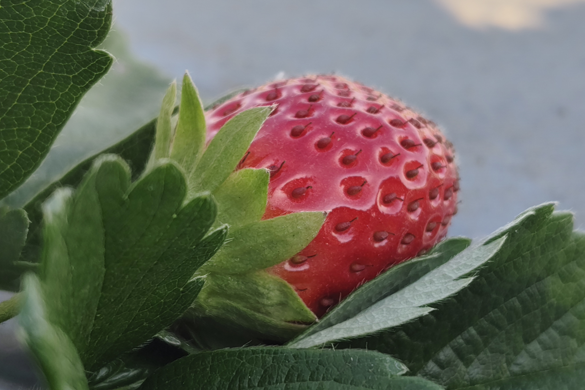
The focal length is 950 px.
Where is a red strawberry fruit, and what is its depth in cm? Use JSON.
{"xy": [348, 179], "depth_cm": 10.7}
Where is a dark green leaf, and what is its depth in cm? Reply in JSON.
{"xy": [124, 256], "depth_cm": 7.9}
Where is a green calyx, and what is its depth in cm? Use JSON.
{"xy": [243, 215], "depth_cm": 9.4}
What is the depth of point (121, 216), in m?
0.08
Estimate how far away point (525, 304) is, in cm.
10.4
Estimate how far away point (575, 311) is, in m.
0.11
